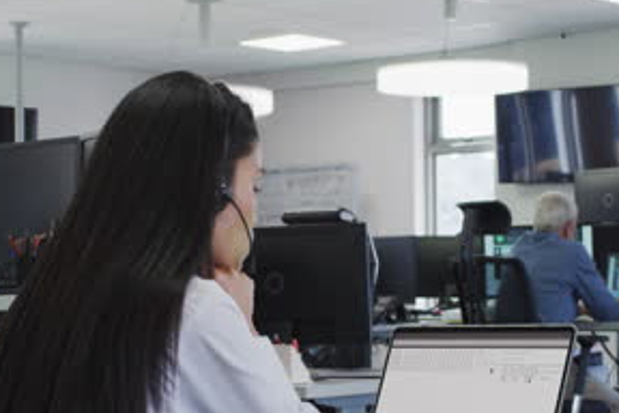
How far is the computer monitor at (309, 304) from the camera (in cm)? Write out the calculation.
Opposite edges: (311, 223), (311, 366)
Physical span ≈ 35.4 cm
Span in the image = 366 - 223 = 143 px
Focal length ≈ 1530 px
Depth = focal length · physical span / span in the image = 1530 · 35.4 / 143 = 378.8 cm
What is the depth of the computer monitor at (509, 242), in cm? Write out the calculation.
Opposite edges: (483, 246), (531, 229)
Physical span ≈ 23.5 cm
Span in the image = √((531 - 483)² + (246 - 229)²) = 51 px
Depth = focal length · physical span / span in the image = 1530 · 23.5 / 51 = 705.0 cm
